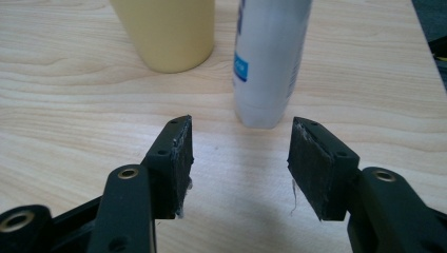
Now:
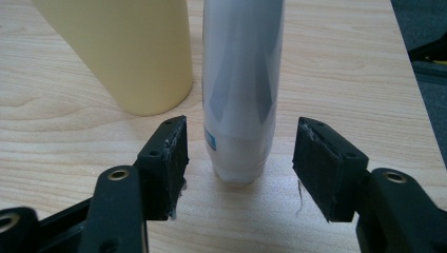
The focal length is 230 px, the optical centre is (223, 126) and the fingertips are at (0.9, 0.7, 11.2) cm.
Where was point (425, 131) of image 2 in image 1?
[437, 88]
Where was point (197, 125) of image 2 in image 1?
[219, 81]
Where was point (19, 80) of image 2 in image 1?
[47, 43]
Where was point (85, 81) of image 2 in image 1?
[110, 45]
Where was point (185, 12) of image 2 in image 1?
out of view
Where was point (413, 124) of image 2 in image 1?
[426, 82]
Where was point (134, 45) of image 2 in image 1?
out of view
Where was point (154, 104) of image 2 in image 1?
[177, 63]
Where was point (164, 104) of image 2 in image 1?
[187, 64]
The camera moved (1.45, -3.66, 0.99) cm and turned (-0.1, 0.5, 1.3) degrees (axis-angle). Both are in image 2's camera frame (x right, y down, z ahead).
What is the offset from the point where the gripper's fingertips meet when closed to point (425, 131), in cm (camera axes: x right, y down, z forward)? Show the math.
Same point in image 1: (437, 88)
Lens distortion: small
With the camera's turn undone = (437, 88) rotated by (0.1, -0.5, -1.3) degrees = (432, 83)
Parallax in y = 83 - 131 = -48 px
Pixels from centre = 83 - 126 = -43 px
Depth = (focal length · move down - pixels from centre · move ahead) / parallax = (230 · (-3.66) - (-43) · 0.99) / (-48) = (-841.8 - (-42.57)) / (-48) = -799.23 / (-48) = 16.7 cm
Right of the camera ≈ 14.9 cm
Down from the camera ≈ 0.4 cm
From the fingertips = (right, down, depth) - fingertips = (14.9, 0.4, 16.7) - (0.9, 0.7, 11.2) = (14.0, -0.3, 5.5) cm
Between the fingers? no
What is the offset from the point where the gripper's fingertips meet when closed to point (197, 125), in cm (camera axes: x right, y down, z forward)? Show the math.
Same point in image 1: (219, 81)
Lens distortion: small
With the camera's turn undone = (219, 81) rotated by (0.1, -0.5, -1.3) degrees = (216, 81)
Parallax in y = 81 - 125 = -44 px
Pixels from centre = 81 - 126 = -45 px
Depth = (focal length · move down - pixels from centre · move ahead) / parallax = (230 · (-3.66) - (-45) · 0.99) / (-44) = (-841.8 - (-44.55)) / (-44) = -797.25 / (-44) = 18.1 cm
Right of the camera = (x - centre x) · depth / focal length = (197 - 223) · 18.1 / 230 = -2.0 cm
Down from the camera = (y - centre y) · depth / focal length = (125 - 126) · 18.1 / 230 = -0.1 cm
From the fingertips = (right, down, depth) - fingertips = (-2.0, -0.1, 18.1) - (0.9, 0.7, 11.2) = (-2.9, -0.8, 6.9) cm
Between the fingers? no
